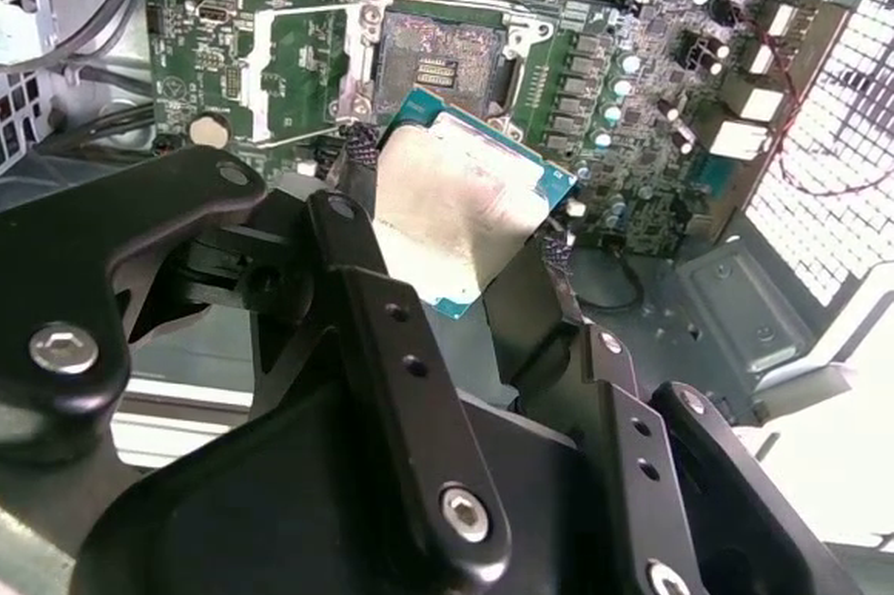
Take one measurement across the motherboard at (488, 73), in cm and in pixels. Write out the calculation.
Actual span: about 29.8 cm
Edge pixels: (154, 73), (765, 73)
Span in the image = 765 - 154 = 611 px
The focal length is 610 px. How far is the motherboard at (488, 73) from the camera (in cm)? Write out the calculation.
Depth = focal length * actual span / span in the image = 610 * 29.8 / 611 = 29.8 cm
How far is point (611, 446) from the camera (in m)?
0.09
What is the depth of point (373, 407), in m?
0.07
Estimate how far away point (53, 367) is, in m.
0.06
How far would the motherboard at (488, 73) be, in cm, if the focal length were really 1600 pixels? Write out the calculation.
Depth = focal length * actual span / span in the image = 1600 * 29.8 / 611 = 78.0 cm
